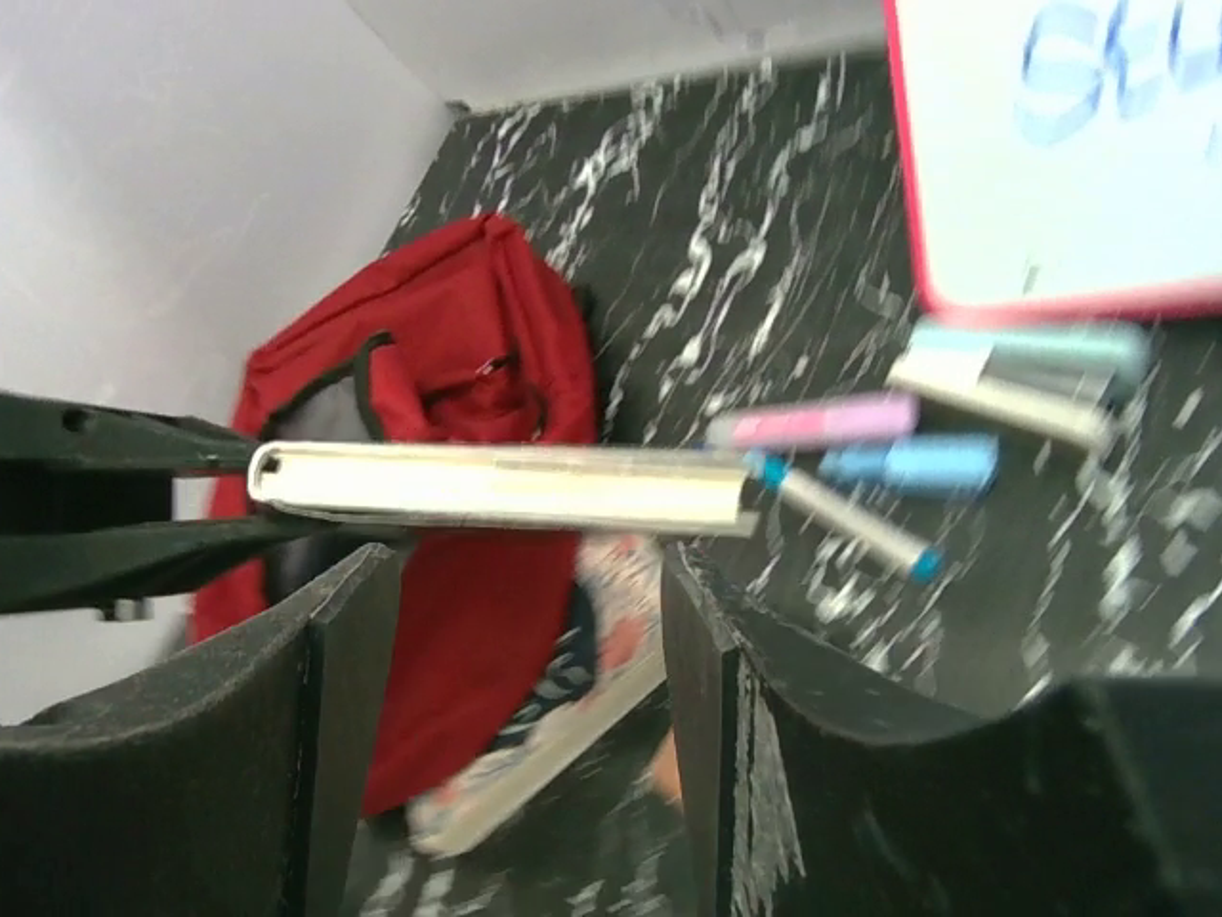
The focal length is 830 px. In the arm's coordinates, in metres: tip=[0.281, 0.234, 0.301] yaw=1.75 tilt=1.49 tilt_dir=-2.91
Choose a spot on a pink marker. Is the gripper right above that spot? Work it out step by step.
Pink marker: pixel (856, 419)
Going straight down, the gripper lands at: (952, 819)
Error right in the picture: about 0.008 m (as if seen from straight overhead; perspective puts the point's pixel left of the landing spot)
Error up in the picture: about 0.192 m
Picture right, in the arm's axes = (cos(yaw), sin(yaw)) = (cos(1.75), sin(1.75)) = (-0.178, 0.984)
Picture up, in the arm's axes = (-sin(yaw), cos(yaw)) = (-0.984, -0.178)
Move = error right * picture right + error up * picture up = 0.008 * (-0.178, 0.984) + 0.192 * (-0.984, -0.178) = (-0.190, -0.026) m
Goal = tip + move = (0.281, 0.234) + (-0.190, -0.026) = (0.091, 0.208) m
Length of the move = sqrt((-0.190)^2 + (-0.026)^2) = 0.192 m
Lined up (within 0.02 m)? 0.192 >= 0.02, so no
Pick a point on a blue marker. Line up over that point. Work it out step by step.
Blue marker: pixel (940, 467)
Going straight down, the gripper lands at: (952, 819)
Error right in the picture: about 0.039 m
Error up in the picture: about 0.152 m
Picture right, in the arm's axes = (cos(yaw), sin(yaw)) = (cos(1.75), sin(1.75)) = (-0.178, 0.984)
Picture up, in the arm's axes = (-sin(yaw), cos(yaw)) = (-0.984, -0.178)
Move = error right * picture right + error up * picture up = 0.039 * (-0.178, 0.984) + 0.152 * (-0.984, -0.178) = (-0.157, 0.011) m
Goal = tip + move = (0.281, 0.234) + (-0.157, 0.011) = (0.124, 0.245) m
Length of the move = sqrt((-0.157)^2 + 0.011^2) = 0.157 m
Already lined up (within 0.02 m)? 0.157 >= 0.02, so no
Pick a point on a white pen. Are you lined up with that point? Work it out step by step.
White pen: pixel (850, 520)
Going straight down, the gripper lands at: (952, 819)
Error right in the picture: about -0.010 m
Error up in the picture: about 0.142 m
Picture right, in the arm's axes = (cos(yaw), sin(yaw)) = (cos(1.75), sin(1.75)) = (-0.178, 0.984)
Picture up, in the arm's axes = (-sin(yaw), cos(yaw)) = (-0.984, -0.178)
Move = error right * picture right + error up * picture up = -0.010 * (-0.178, 0.984) + 0.142 * (-0.984, -0.178) = (-0.138, -0.035) m
Goal = tip + move = (0.281, 0.234) + (-0.138, -0.035) = (0.143, 0.199) m
Length of the move = sqrt((-0.138)^2 + (-0.035)^2) = 0.142 m
Lined up (within 0.02 m)? 0.142 >= 0.02, so no
